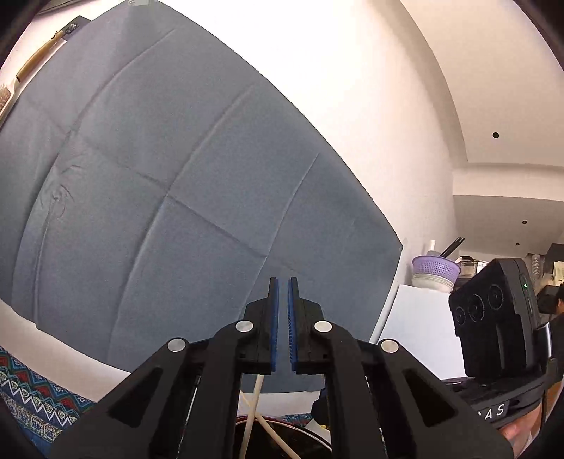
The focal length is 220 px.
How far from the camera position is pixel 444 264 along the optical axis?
2.195 feet

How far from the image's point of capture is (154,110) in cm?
25.4

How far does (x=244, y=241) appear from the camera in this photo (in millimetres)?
367

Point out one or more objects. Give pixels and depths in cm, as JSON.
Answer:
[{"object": "blue backdrop", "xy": [176, 176], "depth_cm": 29.0}]

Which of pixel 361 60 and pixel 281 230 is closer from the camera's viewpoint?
pixel 281 230

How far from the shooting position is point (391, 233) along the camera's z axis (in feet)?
2.35

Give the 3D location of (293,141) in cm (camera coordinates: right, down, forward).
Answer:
(2.4, -18.2, 41.7)

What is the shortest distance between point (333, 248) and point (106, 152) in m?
0.50

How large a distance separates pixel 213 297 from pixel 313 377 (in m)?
0.42

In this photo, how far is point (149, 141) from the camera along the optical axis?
25.8 centimetres

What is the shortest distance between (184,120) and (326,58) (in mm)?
467

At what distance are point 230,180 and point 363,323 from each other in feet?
2.02

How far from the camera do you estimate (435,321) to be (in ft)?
2.01

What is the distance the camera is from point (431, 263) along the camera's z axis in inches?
27.87

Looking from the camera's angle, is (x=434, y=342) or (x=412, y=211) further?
(x=412, y=211)

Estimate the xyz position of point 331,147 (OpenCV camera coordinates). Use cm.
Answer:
(12.2, -19.9, 48.9)

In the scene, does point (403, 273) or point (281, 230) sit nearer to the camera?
point (281, 230)

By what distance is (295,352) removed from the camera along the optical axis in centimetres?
7.2
